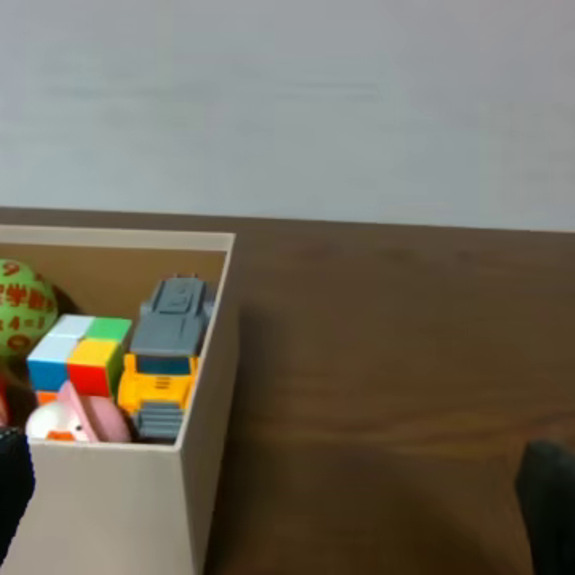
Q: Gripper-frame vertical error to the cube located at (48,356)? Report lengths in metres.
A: Move 0.09 metres down.
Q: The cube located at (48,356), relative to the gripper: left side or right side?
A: left
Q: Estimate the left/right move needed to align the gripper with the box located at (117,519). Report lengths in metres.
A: 0.06 metres to the left or so.
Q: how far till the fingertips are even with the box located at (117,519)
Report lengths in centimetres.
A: The box located at (117,519): 7 centimetres.
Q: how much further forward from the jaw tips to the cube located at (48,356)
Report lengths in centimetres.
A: I'd say 19 centimetres.
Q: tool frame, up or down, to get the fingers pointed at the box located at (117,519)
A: You'd move down.
